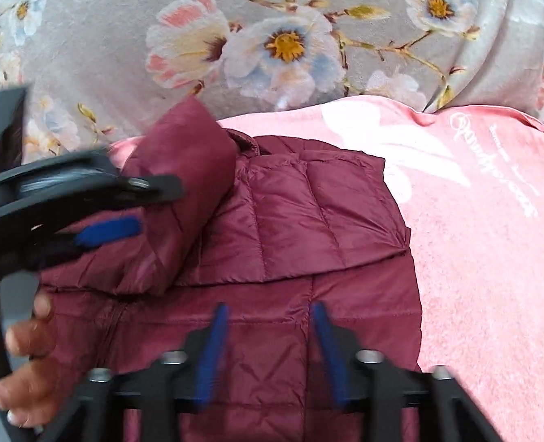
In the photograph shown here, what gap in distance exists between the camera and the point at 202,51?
1.186 feet

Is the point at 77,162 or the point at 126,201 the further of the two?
the point at 126,201

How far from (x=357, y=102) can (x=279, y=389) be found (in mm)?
465

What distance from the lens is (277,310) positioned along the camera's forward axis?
6.49 inches

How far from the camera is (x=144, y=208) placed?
0.465 ft

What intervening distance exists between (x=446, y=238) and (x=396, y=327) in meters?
0.119

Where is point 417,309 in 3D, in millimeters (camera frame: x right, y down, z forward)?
(99, 57, 141)

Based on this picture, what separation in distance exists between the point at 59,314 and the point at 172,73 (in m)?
0.437

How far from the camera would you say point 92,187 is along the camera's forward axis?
86 millimetres

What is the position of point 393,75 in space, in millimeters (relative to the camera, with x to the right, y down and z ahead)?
(226, -281, 378)

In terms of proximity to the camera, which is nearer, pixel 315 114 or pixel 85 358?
pixel 85 358

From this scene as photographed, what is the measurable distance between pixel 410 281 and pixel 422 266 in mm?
33

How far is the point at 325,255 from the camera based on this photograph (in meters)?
0.195

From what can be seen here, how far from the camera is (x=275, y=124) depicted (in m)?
0.418

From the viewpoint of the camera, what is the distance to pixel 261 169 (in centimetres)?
27.4

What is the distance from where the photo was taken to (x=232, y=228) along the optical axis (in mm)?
233

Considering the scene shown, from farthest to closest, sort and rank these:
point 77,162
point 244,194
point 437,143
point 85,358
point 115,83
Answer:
1. point 115,83
2. point 437,143
3. point 244,194
4. point 85,358
5. point 77,162

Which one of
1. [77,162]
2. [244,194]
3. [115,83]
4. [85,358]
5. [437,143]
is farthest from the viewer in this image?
[115,83]

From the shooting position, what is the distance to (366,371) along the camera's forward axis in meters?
0.067

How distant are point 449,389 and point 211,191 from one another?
0.639ft

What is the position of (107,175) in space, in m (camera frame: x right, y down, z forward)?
(-0.070, -0.021, 0.090)

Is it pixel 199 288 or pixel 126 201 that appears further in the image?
pixel 199 288
